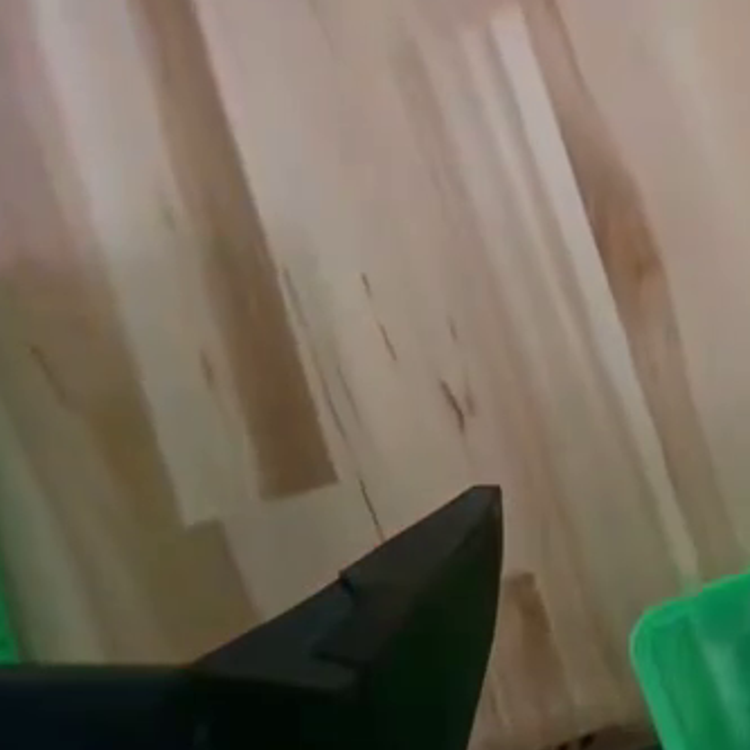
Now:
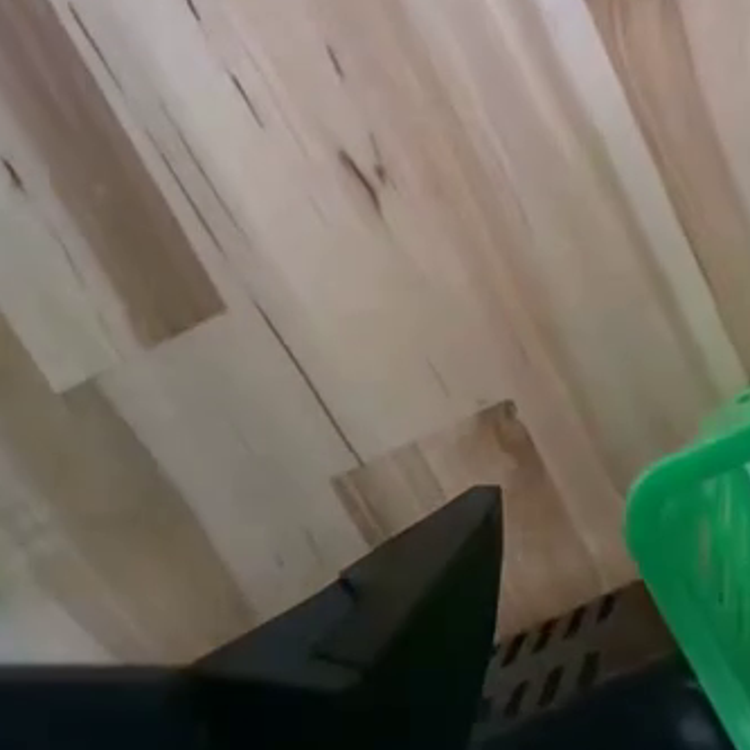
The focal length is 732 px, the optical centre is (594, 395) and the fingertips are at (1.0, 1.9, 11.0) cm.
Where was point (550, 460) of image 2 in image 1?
[554, 623]
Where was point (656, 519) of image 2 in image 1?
[653, 640]
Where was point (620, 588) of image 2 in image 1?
[595, 731]
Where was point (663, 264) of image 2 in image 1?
[650, 482]
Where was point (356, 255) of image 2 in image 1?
[441, 458]
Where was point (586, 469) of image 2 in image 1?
[579, 633]
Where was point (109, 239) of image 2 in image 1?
[263, 422]
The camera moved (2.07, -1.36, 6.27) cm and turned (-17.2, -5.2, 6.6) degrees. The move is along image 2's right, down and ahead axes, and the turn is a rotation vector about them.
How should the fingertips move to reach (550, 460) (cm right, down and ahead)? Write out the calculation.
Same point in image 1: (554, 623)
Lens distortion: small
With the camera's turn undone = (554, 623) rotated by (17.2, 5.2, -6.6) degrees = (634, 396)
Disparity in x = 634 - 550 = 84 px
Pixels from centre = 634 - 594 = 40 px
Depth = (focal length * move right - pixels from centre * move ahead) / disparity = (732 * 2.07 - 40 * 6.27) / 84 = (1515.24 - 250.8) / 84 = 1264.44 / 84 = 15.1 cm
Right of the camera = (x - centre x) * depth / focal length = (550 - 594) * 15.1 / 732 = -0.9 cm
Down from the camera = (y - centre y) * depth / focal length = (460 - 395) * 15.1 / 732 = 1.3 cm
Offset = (right, down, depth) - fingertips = (-0.9, 1.3, 15.1) - (1.0, 1.9, 11.0) = (-1.9, -0.6, 4.1) cm
Between the fingers? no
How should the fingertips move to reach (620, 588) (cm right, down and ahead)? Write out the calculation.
Same point in image 1: (595, 731)
Lens distortion: small
With the camera's turn undone = (595, 731) rotated by (17.2, 5.2, -6.6) degrees = (683, 487)
Disparity in y = 487 - 588 = -101 px
Pixels from centre = 487 - 395 = 92 px
Depth = (focal length * move down - pixels from centre * move ahead) / disparity = (732 * (-1.36) - 92 * 6.27) / (-101) = (-995.52 - 576.84) / (-101) = -1572.36 / (-101) = 15.6 cm
Right of the camera = (x - centre x) * depth / focal length = (620 - 594) * 15.6 / 732 = 0.6 cm
Down from the camera = (y - centre y) * depth / focal length = (588 - 395) * 15.6 / 732 = 4.1 cm
Offset = (right, down, depth) - fingertips = (0.6, 4.1, 15.6) - (1.0, 1.9, 11.0) = (-0.4, 2.2, 4.6) cm
Between the fingers? no
